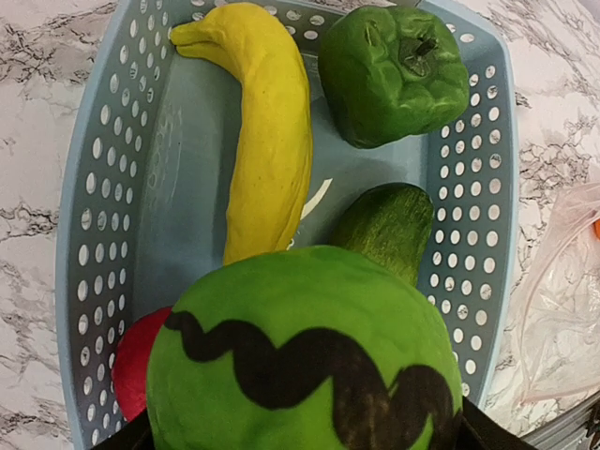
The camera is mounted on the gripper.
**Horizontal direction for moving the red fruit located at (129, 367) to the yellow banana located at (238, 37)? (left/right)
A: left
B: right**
B

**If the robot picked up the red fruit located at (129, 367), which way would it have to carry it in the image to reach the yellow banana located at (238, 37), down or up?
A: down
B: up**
B

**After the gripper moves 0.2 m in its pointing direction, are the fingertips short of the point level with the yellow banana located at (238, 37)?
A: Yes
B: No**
B

